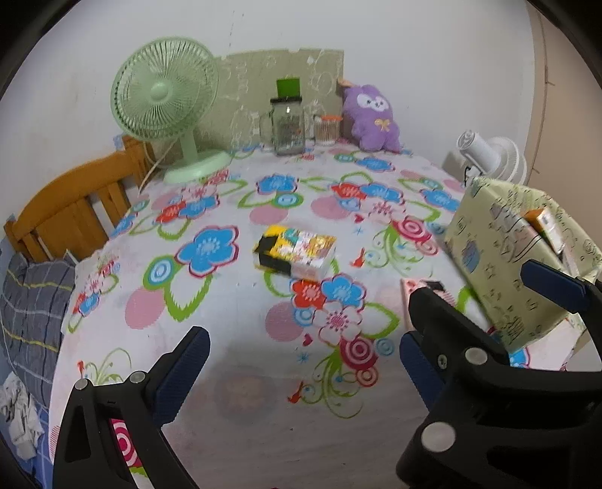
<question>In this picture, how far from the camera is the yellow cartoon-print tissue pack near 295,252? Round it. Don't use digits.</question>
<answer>Twenty-two centimetres</answer>
